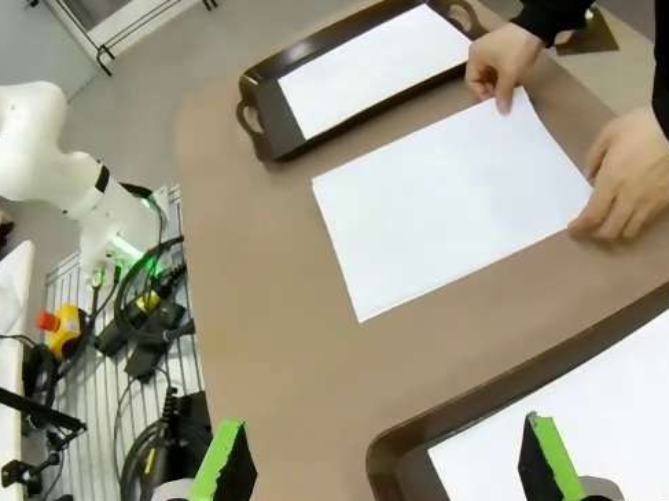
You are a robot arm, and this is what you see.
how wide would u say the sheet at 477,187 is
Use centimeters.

About 29.4cm across.

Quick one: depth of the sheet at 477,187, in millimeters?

I'd estimate 559mm.

